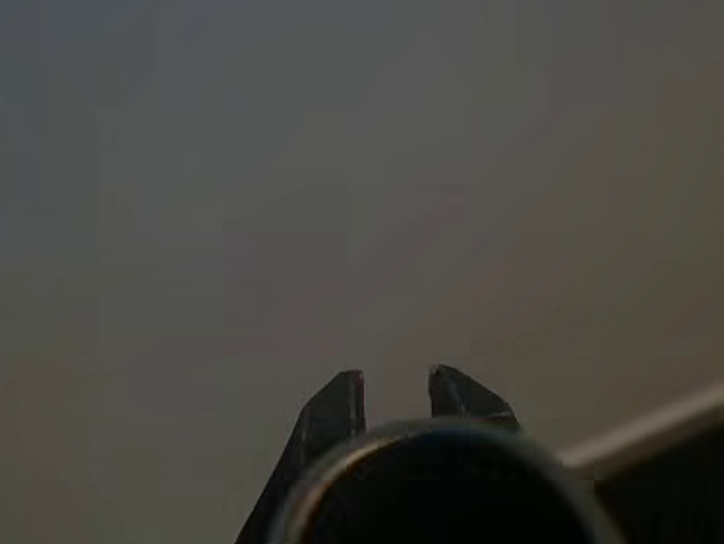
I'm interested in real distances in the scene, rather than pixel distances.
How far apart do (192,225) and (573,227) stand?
0.753 ft

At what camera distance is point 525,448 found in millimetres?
64

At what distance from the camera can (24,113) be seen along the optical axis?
24.4cm

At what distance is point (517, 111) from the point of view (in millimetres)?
354

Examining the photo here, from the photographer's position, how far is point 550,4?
12.59 inches

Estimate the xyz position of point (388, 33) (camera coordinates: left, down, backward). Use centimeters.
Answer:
(-0.9, -8.6, -29.1)

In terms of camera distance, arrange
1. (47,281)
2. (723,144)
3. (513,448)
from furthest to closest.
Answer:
(723,144) > (47,281) > (513,448)

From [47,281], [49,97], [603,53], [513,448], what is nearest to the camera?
[513,448]

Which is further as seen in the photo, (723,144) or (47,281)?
(723,144)

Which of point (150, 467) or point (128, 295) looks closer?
point (128, 295)

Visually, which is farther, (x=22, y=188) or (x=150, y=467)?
(x=150, y=467)

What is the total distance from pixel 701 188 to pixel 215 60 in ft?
1.099

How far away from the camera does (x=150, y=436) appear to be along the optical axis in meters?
0.386

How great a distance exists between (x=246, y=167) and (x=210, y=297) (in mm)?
68

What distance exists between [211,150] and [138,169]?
2.8 centimetres

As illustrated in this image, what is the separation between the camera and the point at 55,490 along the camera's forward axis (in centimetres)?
38.0

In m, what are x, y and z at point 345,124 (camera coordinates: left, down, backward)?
(0.007, -0.057, -0.311)

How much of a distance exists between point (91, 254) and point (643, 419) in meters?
0.625

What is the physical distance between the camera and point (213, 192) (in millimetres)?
302

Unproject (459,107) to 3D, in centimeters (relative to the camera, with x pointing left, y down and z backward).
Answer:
(-4.1, -6.9, -33.4)

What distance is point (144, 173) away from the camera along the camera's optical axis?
11.08 inches

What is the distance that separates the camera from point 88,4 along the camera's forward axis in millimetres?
232

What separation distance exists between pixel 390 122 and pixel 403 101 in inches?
0.40
